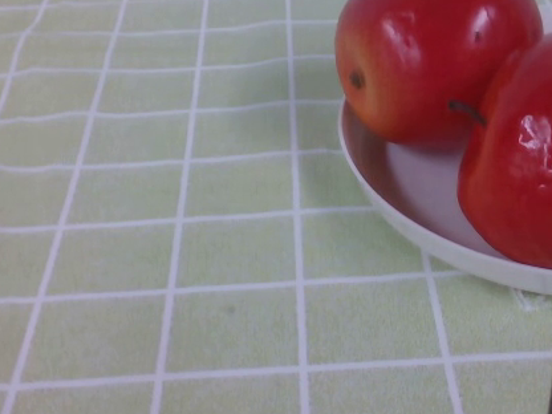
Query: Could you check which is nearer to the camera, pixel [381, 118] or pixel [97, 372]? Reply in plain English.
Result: Should be pixel [97, 372].
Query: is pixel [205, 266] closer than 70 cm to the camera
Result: yes
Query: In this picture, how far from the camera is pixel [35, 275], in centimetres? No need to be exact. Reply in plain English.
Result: 31 cm from the camera.
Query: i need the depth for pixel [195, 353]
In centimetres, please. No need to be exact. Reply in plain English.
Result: 27 cm.
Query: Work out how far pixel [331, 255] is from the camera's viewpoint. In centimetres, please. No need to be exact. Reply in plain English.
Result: About 31 cm from the camera.
